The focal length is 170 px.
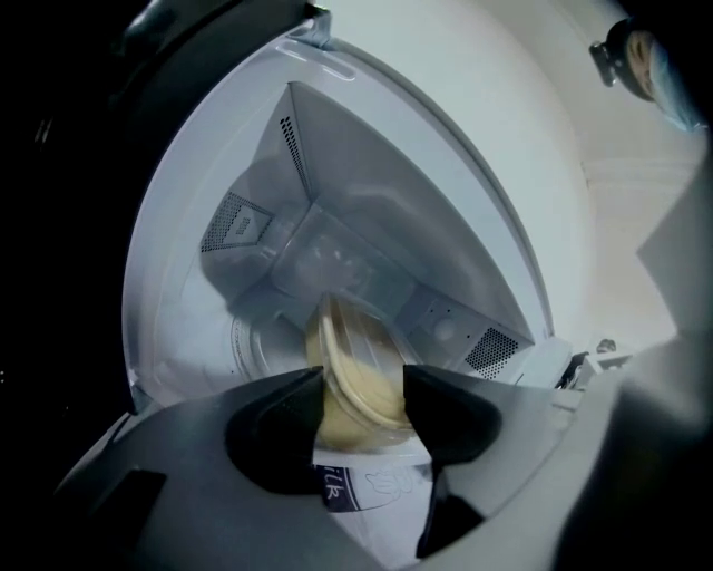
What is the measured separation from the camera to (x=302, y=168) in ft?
0.41

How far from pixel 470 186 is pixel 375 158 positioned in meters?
0.05

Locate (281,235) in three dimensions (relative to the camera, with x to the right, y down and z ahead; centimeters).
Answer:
(-13.3, -8.4, 26.8)

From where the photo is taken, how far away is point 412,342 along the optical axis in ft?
0.95

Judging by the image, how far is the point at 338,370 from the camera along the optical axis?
0.09 m

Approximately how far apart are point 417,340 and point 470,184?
0.27 m

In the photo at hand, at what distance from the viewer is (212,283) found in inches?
5.32

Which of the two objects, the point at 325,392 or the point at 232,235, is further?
the point at 232,235

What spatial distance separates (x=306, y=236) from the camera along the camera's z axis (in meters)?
0.31

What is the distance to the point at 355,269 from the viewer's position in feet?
1.13

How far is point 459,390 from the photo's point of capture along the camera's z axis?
54mm

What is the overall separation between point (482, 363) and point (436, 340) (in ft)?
0.28

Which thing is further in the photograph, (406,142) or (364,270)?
(364,270)

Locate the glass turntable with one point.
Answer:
[257, 340]

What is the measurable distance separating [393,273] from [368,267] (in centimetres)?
5.7

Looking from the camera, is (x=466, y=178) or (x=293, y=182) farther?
(x=293, y=182)

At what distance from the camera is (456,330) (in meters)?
0.23

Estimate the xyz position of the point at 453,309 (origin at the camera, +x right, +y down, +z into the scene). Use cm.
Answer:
(15.7, 4.1, 25.3)
